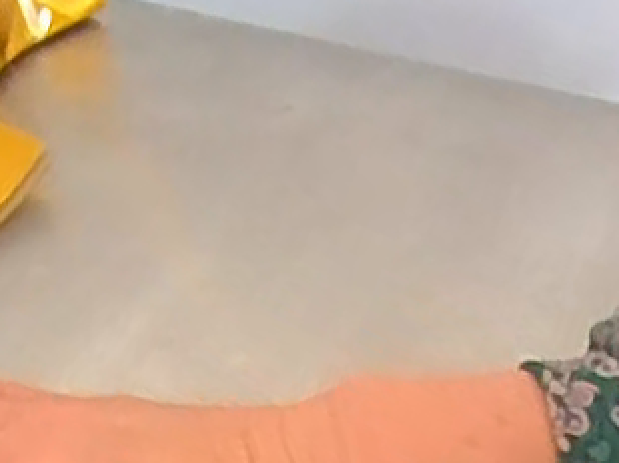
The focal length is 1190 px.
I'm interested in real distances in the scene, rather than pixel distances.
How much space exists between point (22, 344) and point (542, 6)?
536mm

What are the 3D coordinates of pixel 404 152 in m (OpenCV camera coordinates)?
(0.043, -0.036, 0.545)

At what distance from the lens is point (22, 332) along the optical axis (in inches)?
18.57

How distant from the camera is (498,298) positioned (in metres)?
0.46

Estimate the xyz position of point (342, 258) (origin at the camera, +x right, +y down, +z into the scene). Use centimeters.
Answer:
(1.4, 1.1, 49.2)

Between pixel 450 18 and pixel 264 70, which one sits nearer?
pixel 264 70

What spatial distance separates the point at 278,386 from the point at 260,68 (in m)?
0.23

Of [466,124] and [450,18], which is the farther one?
[450,18]

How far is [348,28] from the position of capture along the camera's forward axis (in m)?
0.97

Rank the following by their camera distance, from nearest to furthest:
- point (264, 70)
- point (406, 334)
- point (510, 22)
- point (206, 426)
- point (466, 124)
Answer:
point (206, 426)
point (406, 334)
point (466, 124)
point (264, 70)
point (510, 22)

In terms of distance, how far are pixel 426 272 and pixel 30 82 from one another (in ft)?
0.87

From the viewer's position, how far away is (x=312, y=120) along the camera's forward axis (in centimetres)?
57.4

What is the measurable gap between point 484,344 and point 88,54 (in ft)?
1.04

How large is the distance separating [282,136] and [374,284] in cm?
12.0

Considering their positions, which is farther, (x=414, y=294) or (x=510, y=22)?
(x=510, y=22)

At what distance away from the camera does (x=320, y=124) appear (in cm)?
57.0

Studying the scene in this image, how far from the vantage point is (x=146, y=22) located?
67.1 cm

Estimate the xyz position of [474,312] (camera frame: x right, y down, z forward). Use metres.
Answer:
(0.062, 0.031, 0.454)

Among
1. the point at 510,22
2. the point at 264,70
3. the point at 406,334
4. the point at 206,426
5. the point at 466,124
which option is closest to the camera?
the point at 206,426

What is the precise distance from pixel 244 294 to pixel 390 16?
51.6 centimetres

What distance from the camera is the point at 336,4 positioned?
0.96 metres

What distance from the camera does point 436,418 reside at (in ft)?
1.10

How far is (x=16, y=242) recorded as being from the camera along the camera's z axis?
515 millimetres
